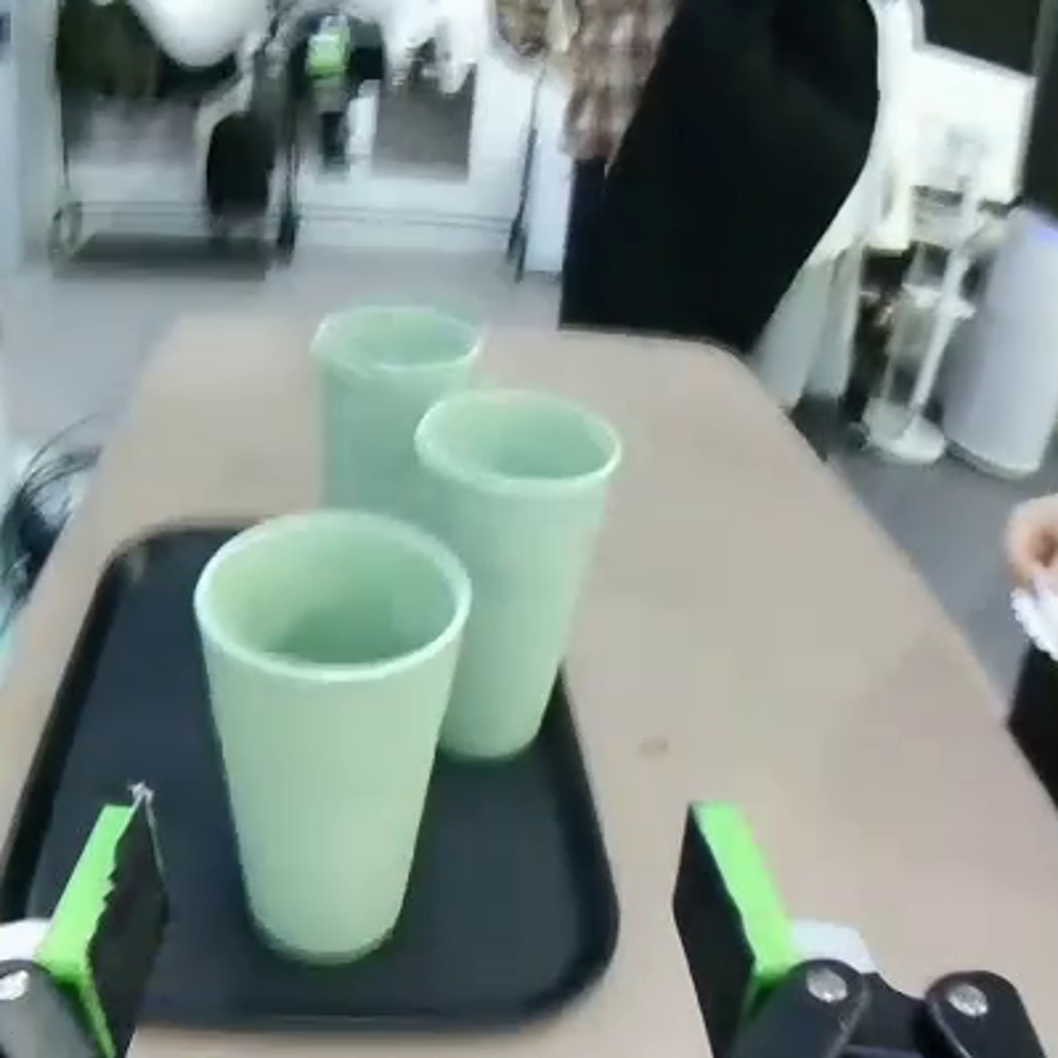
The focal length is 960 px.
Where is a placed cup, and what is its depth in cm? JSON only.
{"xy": [330, 611], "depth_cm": 35.8}
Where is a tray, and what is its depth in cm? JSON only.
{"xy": [507, 929], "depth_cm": 38.1}
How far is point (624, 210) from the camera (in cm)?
158.7
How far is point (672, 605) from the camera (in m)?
0.588
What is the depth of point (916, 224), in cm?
261.8
